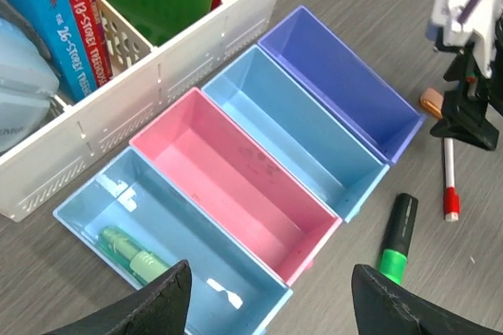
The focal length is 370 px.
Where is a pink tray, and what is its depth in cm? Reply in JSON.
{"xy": [192, 142], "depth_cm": 36.8}
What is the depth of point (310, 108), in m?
0.351
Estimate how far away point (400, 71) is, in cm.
47.6
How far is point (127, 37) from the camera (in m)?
0.300
